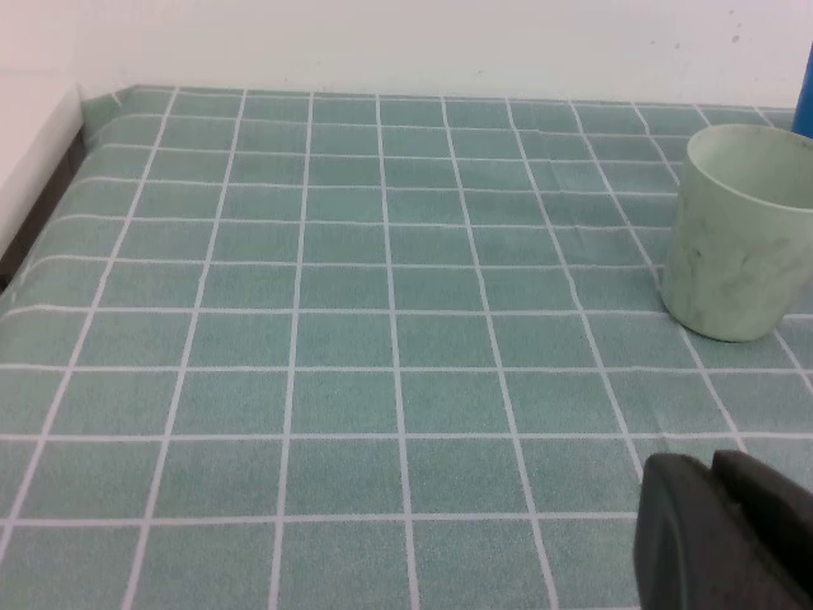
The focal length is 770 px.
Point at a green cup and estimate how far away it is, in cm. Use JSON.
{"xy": [743, 234], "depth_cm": 33.8}
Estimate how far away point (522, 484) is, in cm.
31.1
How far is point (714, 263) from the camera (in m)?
0.358
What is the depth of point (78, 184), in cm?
46.1
